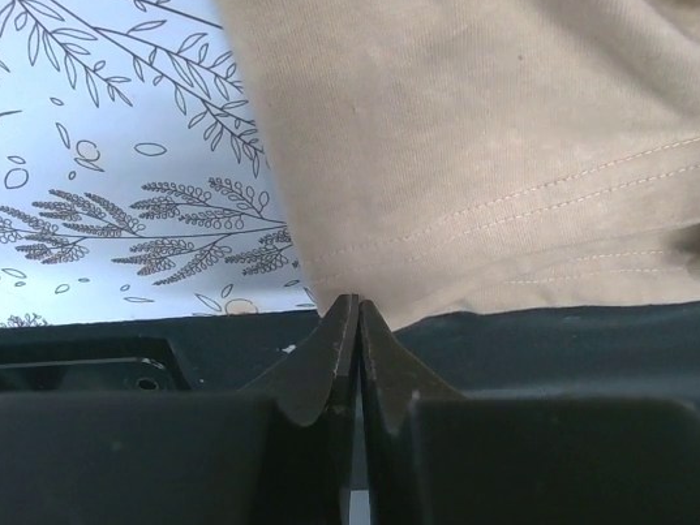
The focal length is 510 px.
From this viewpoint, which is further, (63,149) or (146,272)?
(146,272)

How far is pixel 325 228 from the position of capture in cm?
14.6

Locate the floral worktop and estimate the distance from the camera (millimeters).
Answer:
(71, 127), 130 millimeters

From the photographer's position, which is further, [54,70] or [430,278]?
[430,278]

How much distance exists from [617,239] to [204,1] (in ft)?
0.414

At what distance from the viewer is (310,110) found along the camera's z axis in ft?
0.409

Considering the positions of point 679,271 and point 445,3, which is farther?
point 679,271

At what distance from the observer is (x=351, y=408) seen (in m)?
0.092

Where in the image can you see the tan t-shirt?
(501, 100)

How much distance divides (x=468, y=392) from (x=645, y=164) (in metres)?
0.109

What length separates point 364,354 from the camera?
0.337 ft

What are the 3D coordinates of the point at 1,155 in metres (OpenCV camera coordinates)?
(-0.092, -0.028, 0.135)

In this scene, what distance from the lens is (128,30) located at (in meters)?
0.115

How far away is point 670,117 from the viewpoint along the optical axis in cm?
12.4

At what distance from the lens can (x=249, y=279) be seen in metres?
0.163

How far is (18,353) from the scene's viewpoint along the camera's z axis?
0.617 feet

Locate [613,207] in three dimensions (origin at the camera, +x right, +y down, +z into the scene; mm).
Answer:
(73, -15, 138)

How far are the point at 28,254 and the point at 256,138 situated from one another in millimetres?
83

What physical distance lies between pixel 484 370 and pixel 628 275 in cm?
6.4
